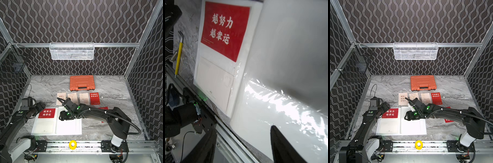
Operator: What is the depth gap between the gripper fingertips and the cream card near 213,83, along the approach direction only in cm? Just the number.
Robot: 15.4
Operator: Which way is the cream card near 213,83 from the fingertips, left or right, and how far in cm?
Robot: 8.3 left
